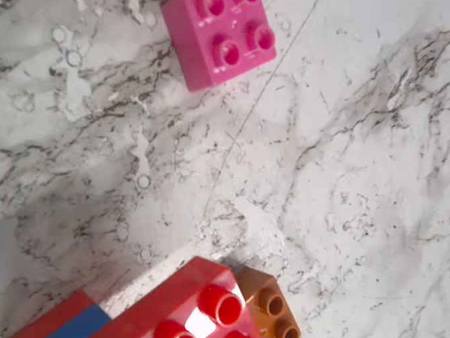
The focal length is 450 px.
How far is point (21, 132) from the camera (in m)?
0.143
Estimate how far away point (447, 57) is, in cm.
24.6
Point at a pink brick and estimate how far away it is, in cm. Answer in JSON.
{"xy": [216, 19], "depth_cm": 14.9}
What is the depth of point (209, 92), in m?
0.175
